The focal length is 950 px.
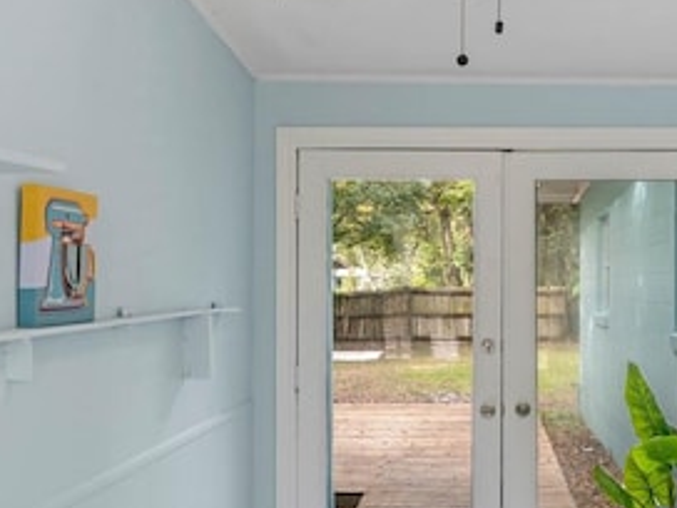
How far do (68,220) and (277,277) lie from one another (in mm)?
2041

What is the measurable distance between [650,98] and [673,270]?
769 mm

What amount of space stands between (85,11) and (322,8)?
1.12 metres

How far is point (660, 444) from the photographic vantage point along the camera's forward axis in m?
3.50

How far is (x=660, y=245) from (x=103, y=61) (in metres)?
2.55

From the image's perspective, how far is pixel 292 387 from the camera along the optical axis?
4.25m

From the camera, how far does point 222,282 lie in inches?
148

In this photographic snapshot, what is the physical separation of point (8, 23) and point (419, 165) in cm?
238

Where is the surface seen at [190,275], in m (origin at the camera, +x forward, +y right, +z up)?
(3.31, -0.48, -0.07)

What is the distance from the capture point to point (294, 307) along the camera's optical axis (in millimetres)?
4250

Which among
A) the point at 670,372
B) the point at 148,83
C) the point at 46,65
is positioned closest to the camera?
the point at 46,65

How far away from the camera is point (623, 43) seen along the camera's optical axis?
3592 millimetres

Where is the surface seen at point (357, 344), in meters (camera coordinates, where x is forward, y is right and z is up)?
(4.23, 0.09, -0.40)

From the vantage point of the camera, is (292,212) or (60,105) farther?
(292,212)

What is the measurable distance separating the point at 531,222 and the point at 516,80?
0.63m

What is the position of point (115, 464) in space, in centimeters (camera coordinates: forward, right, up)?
(258, -57, -55)

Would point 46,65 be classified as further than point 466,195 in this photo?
No

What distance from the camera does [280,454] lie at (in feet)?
13.9

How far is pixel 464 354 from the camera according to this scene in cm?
416

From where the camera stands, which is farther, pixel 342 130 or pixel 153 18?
pixel 342 130

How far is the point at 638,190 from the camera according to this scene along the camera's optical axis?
4.10 m

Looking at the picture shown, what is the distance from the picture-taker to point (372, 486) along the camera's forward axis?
4.20 meters

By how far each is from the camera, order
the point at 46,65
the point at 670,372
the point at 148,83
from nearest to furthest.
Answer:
the point at 46,65 → the point at 148,83 → the point at 670,372
